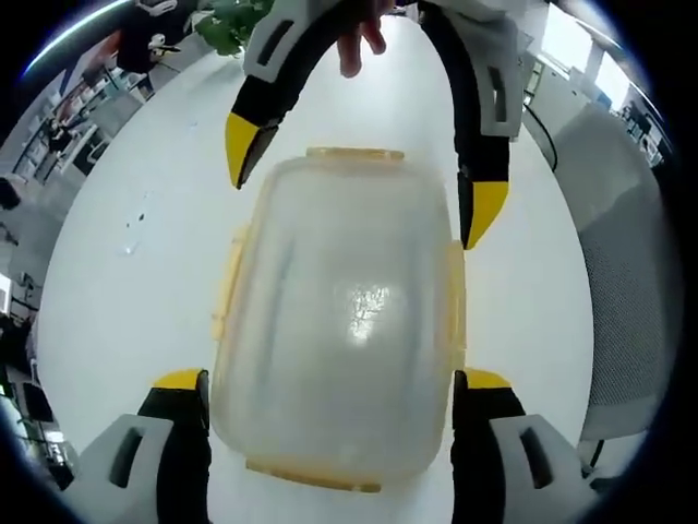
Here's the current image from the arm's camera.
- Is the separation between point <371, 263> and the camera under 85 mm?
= no
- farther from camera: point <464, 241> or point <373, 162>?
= point <373, 162>
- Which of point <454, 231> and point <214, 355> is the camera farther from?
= point <454, 231>
